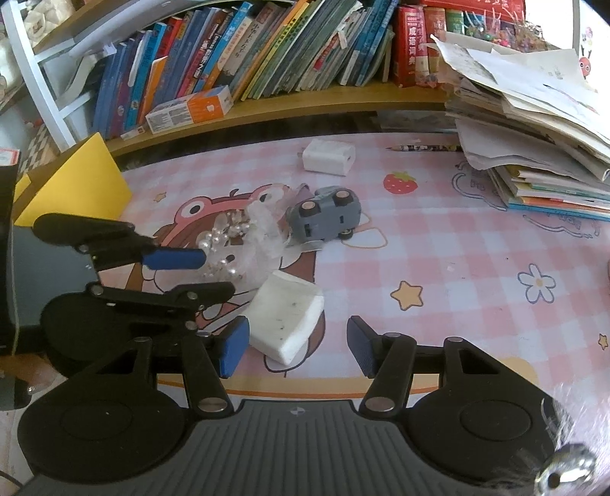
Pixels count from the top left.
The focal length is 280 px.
Between point column 419, row 52 and point column 384, row 197, the more distant from the lens is point column 419, row 52.
Of point column 142, row 82 and point column 470, row 241, the one nearer the lens is point column 470, row 241.
The actual distance between point column 127, row 140 and point column 457, row 225 is close to 56.3 cm.
The z-distance from the camera to point column 127, row 140 is 45.6 cm.
